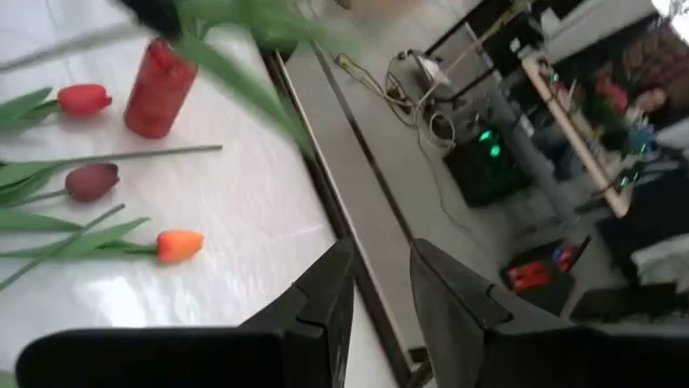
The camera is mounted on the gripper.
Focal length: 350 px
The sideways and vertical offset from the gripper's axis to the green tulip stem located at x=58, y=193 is 296 mm to the left and 60 mm down.
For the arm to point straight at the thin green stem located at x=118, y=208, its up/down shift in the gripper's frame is 85 mm down.
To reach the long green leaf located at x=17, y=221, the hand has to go left.
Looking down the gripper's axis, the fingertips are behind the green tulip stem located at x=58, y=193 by 219 mm.
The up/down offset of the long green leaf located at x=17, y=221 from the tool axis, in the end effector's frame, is 73 mm down.
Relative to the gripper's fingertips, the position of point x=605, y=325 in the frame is lower.
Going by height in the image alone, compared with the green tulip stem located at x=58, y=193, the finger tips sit lower.
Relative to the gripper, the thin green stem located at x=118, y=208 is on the left.
